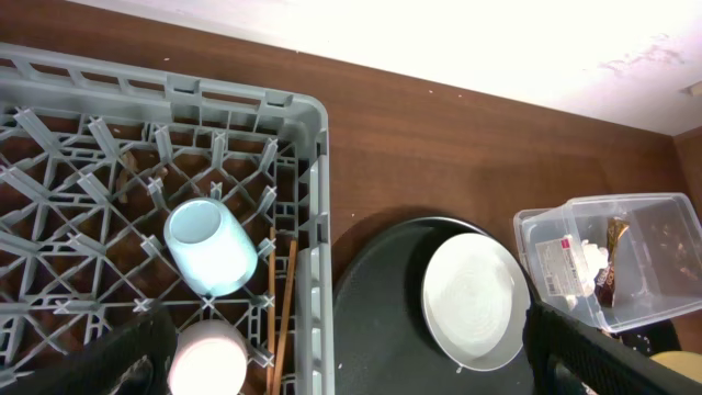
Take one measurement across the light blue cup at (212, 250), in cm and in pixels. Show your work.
True size: about 9.4 cm
Edges: (188, 201), (233, 291)
Size in pixels = sqrt((233 - 188)^2 + (291 - 201)^2) = 101 px
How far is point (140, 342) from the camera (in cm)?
8.0
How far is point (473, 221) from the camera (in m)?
0.57
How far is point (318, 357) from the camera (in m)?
0.35
